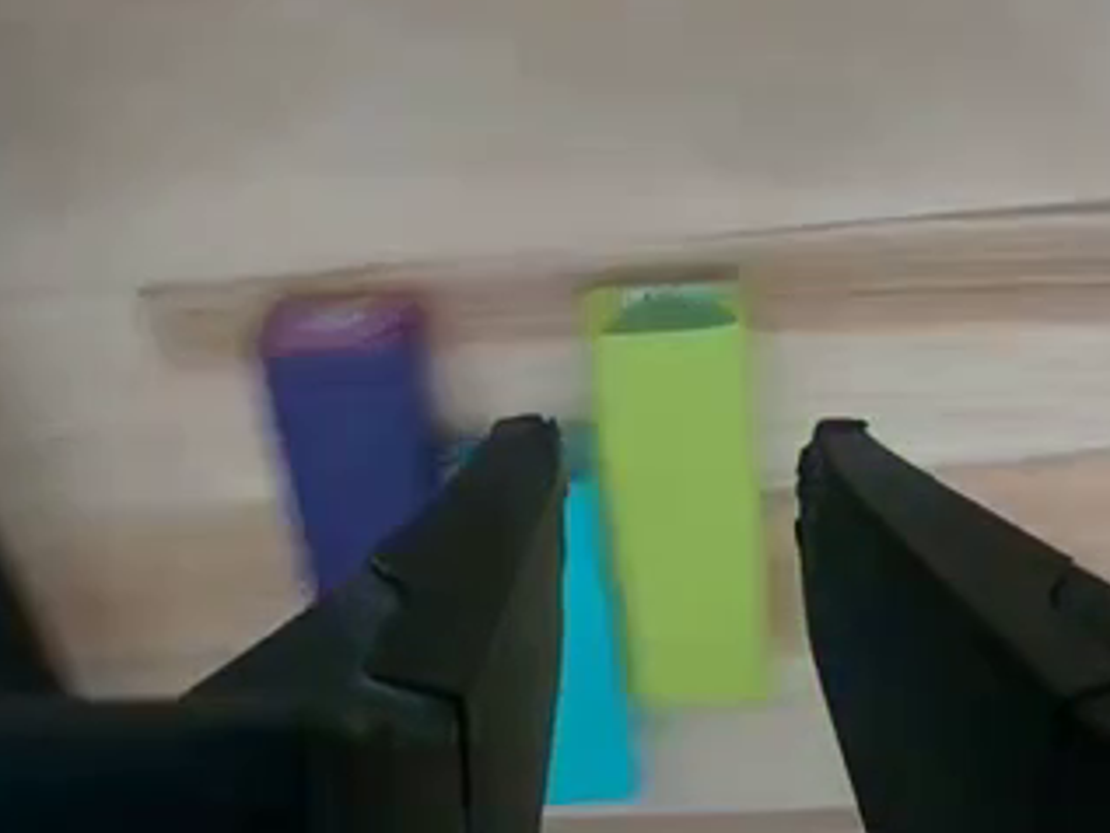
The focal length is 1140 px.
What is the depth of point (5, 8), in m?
0.160
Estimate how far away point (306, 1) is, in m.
0.156
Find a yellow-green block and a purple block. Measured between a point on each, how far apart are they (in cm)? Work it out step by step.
Yellow-green block: pixel (667, 330), depth ≈ 17.1 cm
Purple block: pixel (341, 344), depth ≈ 16.9 cm
Offset across the image ≈ 4.9 cm
Depth offset = 17.1 − 16.9 = 0.2 cm
Distance = √(offset across the image² + depth offset²) = √(4.9² + 0.2²) = 4.9 cm
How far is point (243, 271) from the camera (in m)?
0.179
